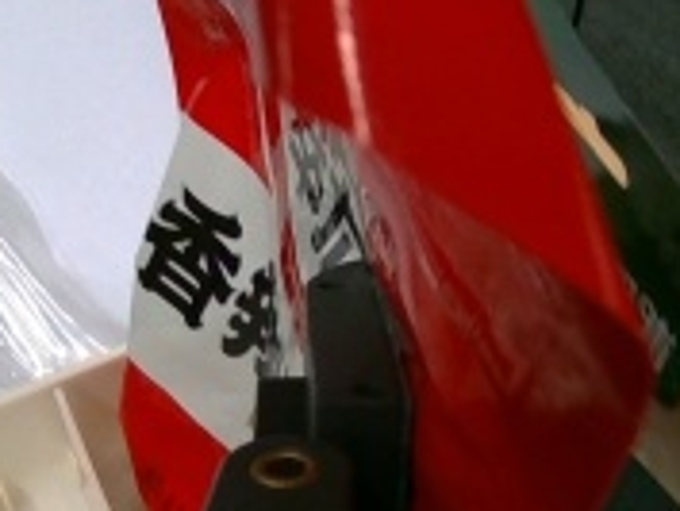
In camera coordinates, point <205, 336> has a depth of 7 inches.
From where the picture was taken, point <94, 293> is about 12 inches away.
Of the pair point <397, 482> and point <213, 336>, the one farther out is point <213, 336>.
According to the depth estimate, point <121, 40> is 15 inches from the camera.
